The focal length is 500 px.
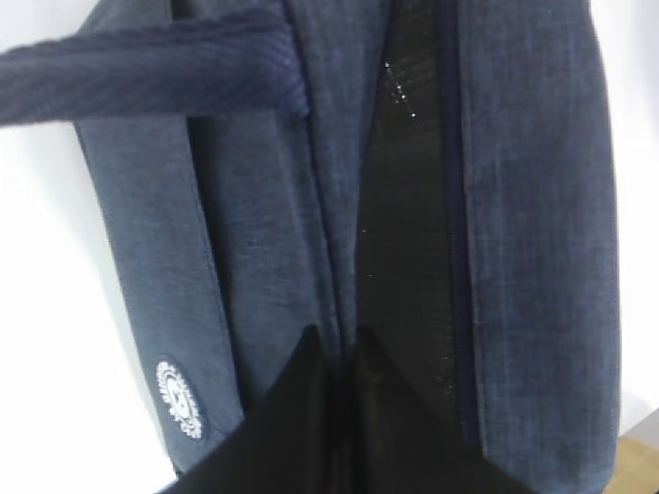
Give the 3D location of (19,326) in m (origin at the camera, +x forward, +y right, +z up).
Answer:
(0.244, -0.148, -0.046)

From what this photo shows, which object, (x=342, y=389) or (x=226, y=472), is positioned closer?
(x=226, y=472)

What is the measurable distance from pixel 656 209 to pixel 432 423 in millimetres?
510

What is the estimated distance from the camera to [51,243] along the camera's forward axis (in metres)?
0.249

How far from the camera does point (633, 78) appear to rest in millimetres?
460

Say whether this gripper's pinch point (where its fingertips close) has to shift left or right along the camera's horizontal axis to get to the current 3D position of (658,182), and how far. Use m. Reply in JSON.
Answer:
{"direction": "right", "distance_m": 0.312}

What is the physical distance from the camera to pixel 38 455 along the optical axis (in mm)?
251

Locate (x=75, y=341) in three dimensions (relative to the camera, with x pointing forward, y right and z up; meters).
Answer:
(0.256, -0.127, -0.056)

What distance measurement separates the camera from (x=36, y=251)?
0.246 metres

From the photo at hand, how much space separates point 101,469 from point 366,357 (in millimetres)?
230

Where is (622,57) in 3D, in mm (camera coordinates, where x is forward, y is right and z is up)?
(449, 257, 152)

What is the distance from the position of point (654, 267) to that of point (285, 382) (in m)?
0.516

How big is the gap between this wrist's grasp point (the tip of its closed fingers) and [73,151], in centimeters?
19.7

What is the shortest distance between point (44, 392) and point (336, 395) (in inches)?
8.27

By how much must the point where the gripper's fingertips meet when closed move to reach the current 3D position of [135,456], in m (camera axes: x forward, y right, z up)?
(0.153, -0.106, -0.089)

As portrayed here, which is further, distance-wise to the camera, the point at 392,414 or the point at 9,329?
the point at 9,329

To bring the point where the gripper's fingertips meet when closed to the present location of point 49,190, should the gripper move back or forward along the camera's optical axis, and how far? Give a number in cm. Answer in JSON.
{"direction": "forward", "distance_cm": 12.7}

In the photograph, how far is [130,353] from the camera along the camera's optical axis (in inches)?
10.61

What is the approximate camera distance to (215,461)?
6.8 cm

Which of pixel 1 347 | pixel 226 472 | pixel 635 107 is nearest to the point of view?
pixel 226 472

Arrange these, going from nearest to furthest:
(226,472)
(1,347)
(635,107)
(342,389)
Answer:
(226,472) → (342,389) → (1,347) → (635,107)

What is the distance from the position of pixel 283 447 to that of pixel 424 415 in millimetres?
23

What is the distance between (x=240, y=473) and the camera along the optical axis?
0.065 m

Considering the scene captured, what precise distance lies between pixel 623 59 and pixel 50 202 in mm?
463

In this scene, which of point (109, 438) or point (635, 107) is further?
point (635, 107)

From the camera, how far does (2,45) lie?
237 mm

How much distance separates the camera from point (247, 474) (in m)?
0.065
